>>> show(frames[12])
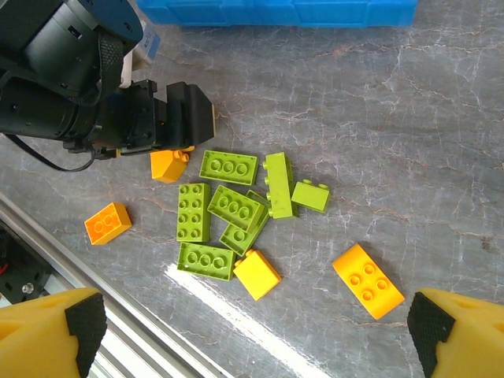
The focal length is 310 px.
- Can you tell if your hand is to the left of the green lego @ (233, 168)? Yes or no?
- No.
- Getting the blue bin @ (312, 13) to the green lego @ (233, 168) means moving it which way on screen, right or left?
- Left.
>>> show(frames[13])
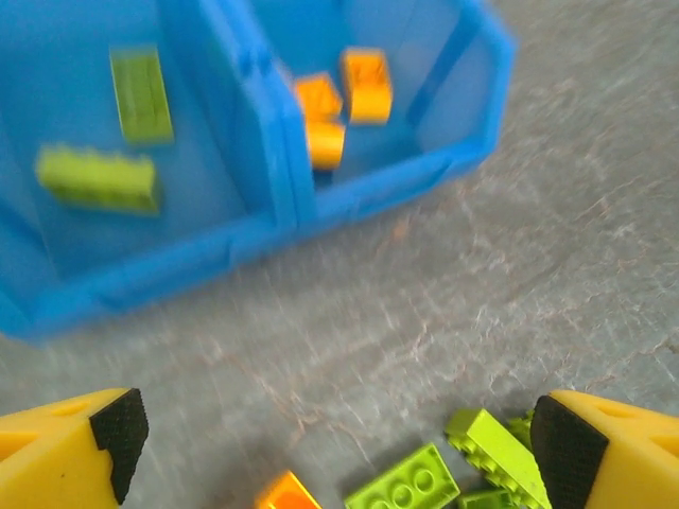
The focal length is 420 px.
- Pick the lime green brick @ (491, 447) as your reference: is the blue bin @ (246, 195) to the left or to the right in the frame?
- Left.
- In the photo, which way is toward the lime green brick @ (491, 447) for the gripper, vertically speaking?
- Down.
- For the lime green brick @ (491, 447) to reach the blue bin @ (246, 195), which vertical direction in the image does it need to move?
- Up.
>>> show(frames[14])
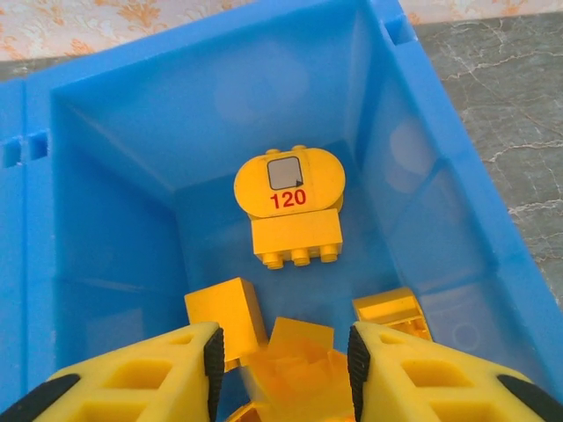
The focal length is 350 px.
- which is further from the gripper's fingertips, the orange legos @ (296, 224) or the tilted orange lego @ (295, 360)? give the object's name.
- The orange legos.
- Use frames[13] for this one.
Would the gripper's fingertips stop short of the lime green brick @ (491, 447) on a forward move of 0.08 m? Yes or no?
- Yes.
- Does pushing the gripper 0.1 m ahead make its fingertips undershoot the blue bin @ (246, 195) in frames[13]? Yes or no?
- Yes.
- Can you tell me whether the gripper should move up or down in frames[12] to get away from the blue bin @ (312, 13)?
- Down.
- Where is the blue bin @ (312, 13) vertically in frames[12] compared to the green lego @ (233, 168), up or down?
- Up.
